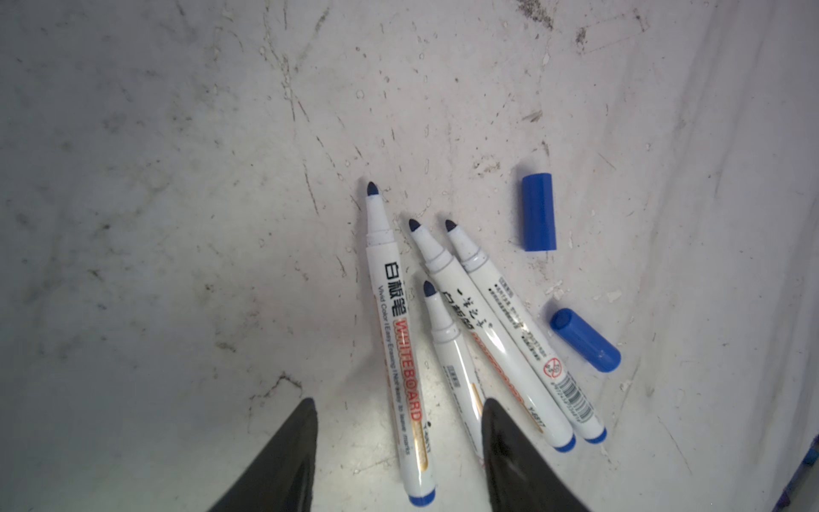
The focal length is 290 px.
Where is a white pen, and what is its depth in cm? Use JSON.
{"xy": [499, 294], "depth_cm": 12.7}
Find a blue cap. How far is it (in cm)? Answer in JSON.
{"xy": [570, 326], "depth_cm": 13.8}
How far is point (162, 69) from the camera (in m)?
0.110
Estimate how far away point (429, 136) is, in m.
0.134
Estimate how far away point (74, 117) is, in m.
0.103
